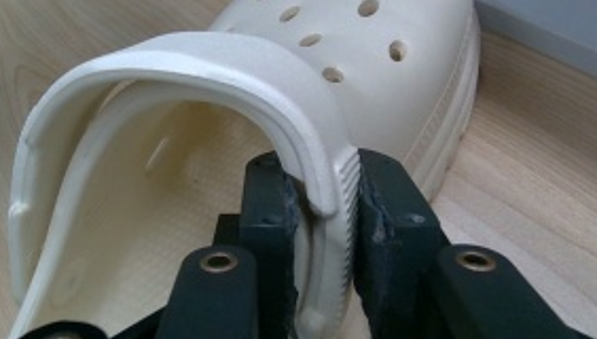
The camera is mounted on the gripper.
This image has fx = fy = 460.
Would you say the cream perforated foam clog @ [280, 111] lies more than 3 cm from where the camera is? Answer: Yes.
